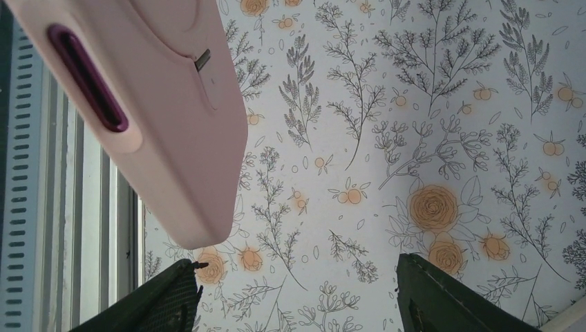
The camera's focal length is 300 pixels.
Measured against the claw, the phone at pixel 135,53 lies left.
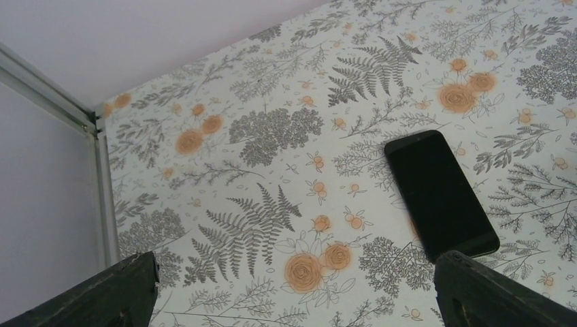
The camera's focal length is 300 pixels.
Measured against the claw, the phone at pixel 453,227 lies right.
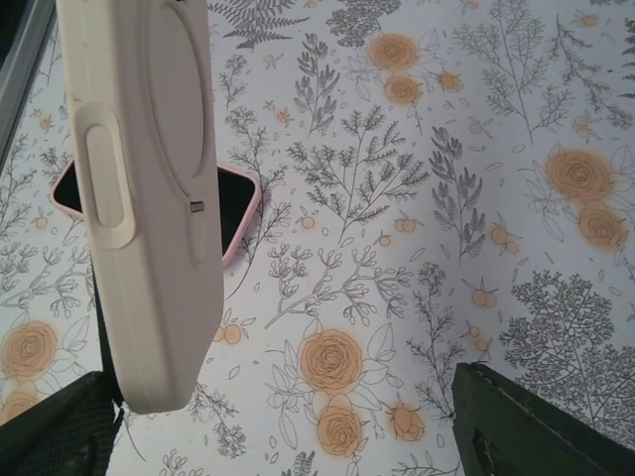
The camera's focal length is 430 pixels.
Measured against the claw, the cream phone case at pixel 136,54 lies left.
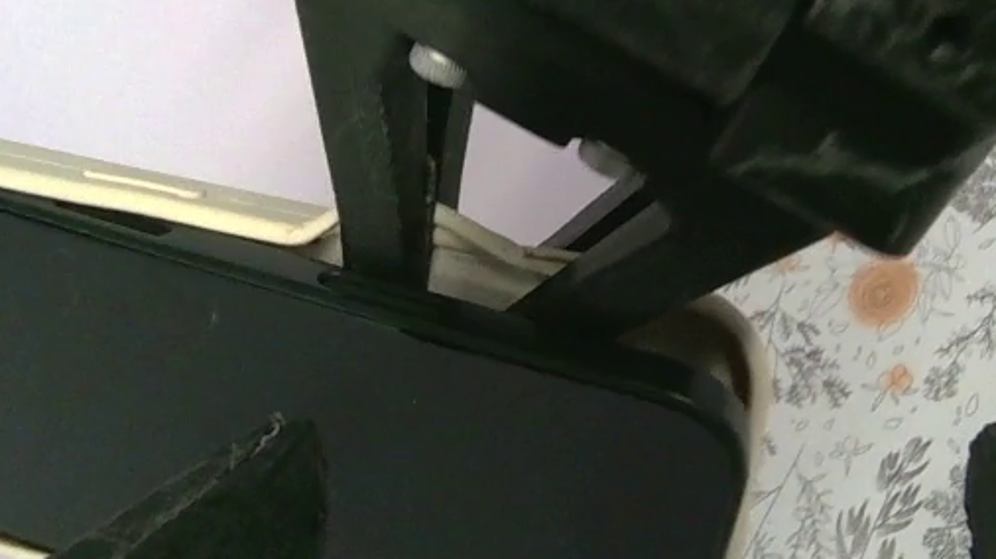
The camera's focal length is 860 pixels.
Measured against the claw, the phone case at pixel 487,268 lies left.
